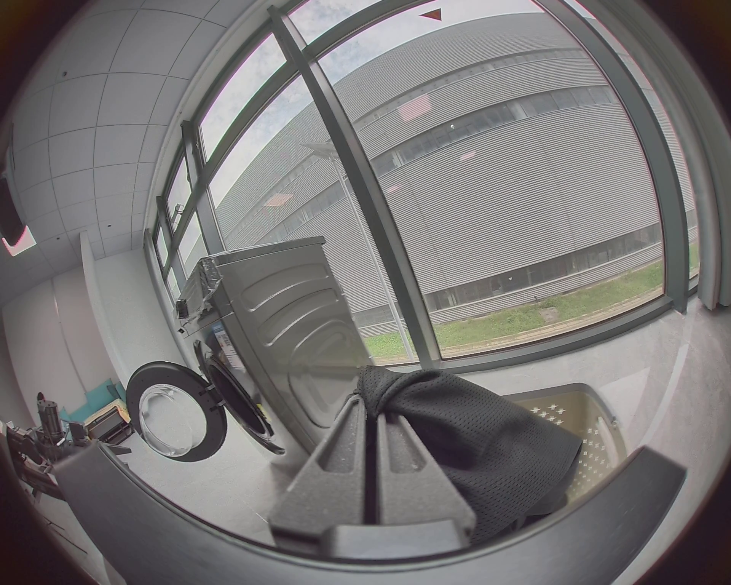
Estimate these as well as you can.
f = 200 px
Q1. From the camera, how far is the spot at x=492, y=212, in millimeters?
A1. Depth: 730 millimeters.

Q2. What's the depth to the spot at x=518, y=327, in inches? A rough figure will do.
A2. About 32 inches.

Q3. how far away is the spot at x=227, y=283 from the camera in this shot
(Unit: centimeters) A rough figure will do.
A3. The spot at x=227, y=283 sits about 35 centimeters away.

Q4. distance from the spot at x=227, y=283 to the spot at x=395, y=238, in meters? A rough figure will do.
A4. Just about 0.70 meters.

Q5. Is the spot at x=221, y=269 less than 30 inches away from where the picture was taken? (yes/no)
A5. Yes.

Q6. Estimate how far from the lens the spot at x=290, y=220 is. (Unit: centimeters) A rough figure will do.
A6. Somewhere near 115 centimeters.

